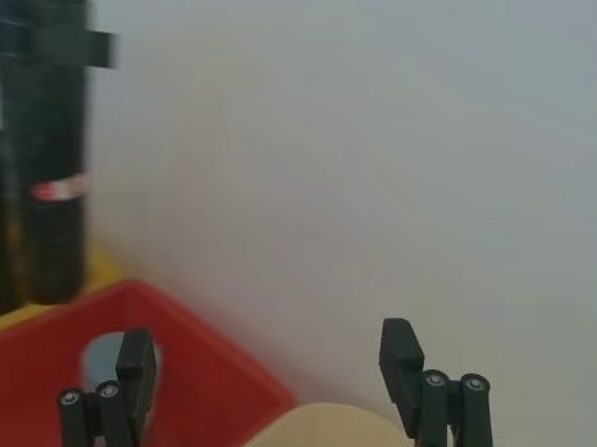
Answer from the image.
[request] Depth reading at the spot at column 184, row 87? Report lengths in mm. A rough figure will do.
[reply] Approximately 411 millimetres
[request] Looking at this photo, is the spot at column 85, row 132 farther from the camera than the spot at column 267, row 153? Return a boolean.
[reply] False
[request] For this image, determine the depth of the spot at column 296, row 444. Report lengths in mm. A rough figure will do.
[reply] Approximately 350 millimetres
[request] Depth-wise, which is further back, the spot at column 466, row 76 or the spot at column 166, row 105?
[reply] The spot at column 166, row 105
[request] I'm wondering how far the spot at column 184, row 87 is from the spot at column 166, row 105. Report lengths in mm. A rough figure will do.
[reply] Approximately 26 millimetres
